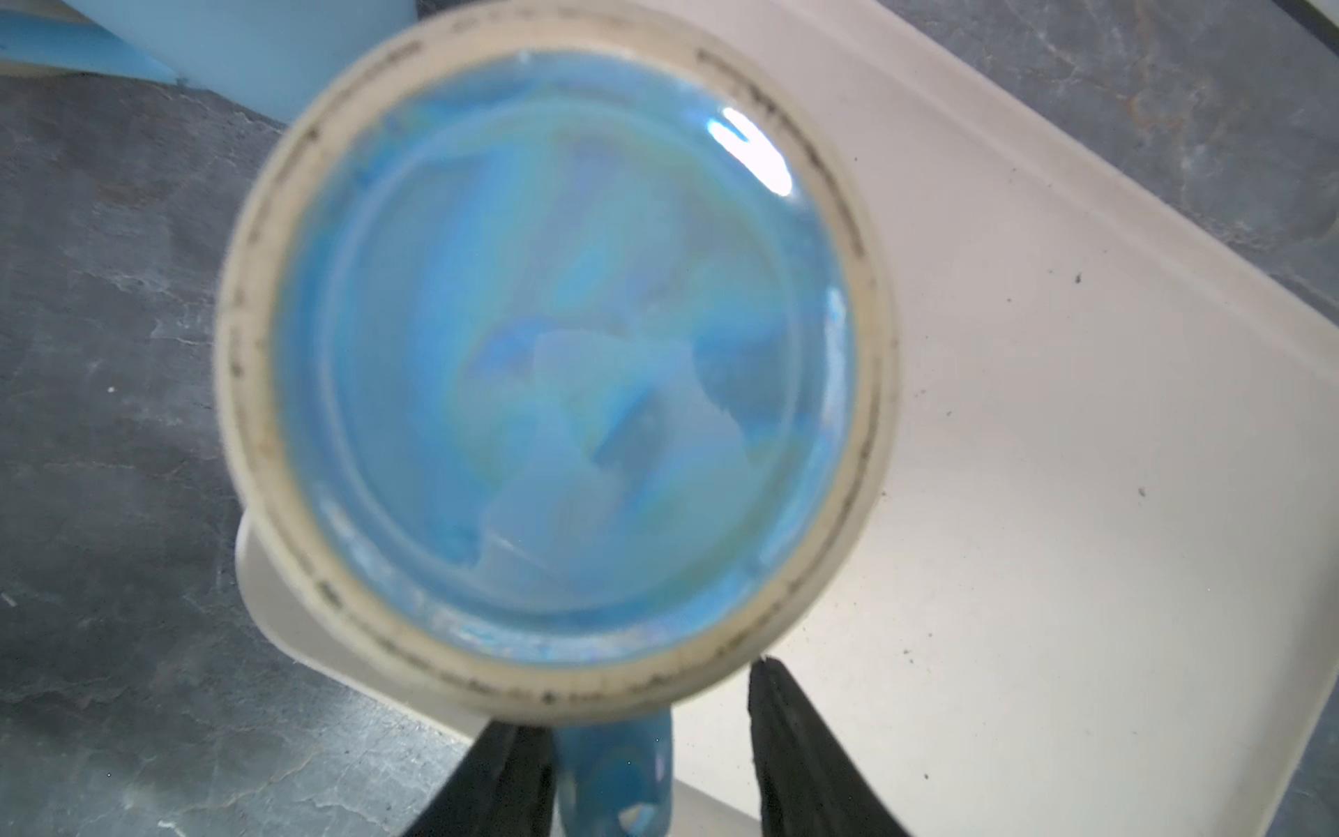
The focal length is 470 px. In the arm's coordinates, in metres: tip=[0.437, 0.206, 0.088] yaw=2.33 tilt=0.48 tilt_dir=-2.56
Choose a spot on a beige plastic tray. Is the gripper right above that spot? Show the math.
Beige plastic tray: pixel (1062, 655)
Going straight down, the gripper lands at: (649, 683)
Offset right in the image ≈ 0.169 m
Offset up in the image ≈ -0.036 m (measured parallel to the ground, though from here the point appears above the landing spot)
Image right, in the arm's axes = (cos(yaw), sin(yaw)) = (cos(2.33), sin(2.33)) = (-0.688, 0.725)
Image up, in the arm's axes = (-sin(yaw), cos(yaw)) = (-0.725, -0.688)
Move = offset right × image right + offset up × image up = 0.169 × (-0.688, 0.725) + (-0.036) × (-0.725, -0.688) = (-0.090, 0.147) m
Target = tip + move = (0.437, 0.206) + (-0.090, 0.147) = (0.347, 0.353) m
Distance to move = √((-0.090)² + 0.147²) = 0.172 m
Lined up (within 0.02 m)? 0.172 ≥ 0.02, so no
